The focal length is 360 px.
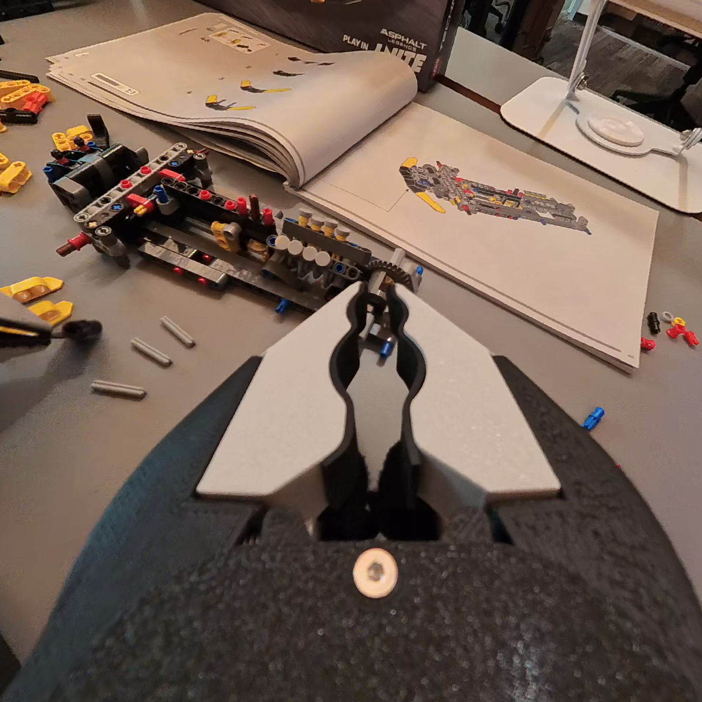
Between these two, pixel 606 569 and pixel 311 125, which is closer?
pixel 606 569

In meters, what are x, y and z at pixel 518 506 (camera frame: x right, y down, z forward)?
(0.029, 0.026, 0.062)

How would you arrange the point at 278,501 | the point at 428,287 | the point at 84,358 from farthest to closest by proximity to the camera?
the point at 428,287 → the point at 84,358 → the point at 278,501

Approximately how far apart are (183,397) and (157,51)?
36.1 cm

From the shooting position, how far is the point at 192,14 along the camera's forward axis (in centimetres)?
39.2

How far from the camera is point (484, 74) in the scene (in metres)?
0.406

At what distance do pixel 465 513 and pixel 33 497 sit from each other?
0.182 meters

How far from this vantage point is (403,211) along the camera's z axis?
0.263 metres

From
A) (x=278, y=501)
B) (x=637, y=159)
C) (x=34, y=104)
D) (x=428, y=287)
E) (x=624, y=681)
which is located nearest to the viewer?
(x=624, y=681)

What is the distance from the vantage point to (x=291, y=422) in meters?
0.080

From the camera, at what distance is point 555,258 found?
257 mm

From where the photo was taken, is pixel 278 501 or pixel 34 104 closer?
pixel 278 501

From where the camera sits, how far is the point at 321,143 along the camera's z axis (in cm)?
25.7

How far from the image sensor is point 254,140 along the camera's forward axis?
247 millimetres

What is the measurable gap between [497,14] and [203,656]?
2.900 meters

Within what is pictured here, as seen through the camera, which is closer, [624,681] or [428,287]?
[624,681]

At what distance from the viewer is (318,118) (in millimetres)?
258

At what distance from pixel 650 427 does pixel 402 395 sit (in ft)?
0.482

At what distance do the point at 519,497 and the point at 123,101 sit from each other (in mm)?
391

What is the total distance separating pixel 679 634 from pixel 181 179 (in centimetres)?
27.4

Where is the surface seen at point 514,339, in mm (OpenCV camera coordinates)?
(105, -8, 221)

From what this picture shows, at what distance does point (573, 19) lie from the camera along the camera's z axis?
2.515 m

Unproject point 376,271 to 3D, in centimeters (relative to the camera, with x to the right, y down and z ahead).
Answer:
(1.6, -4.8, 21.0)
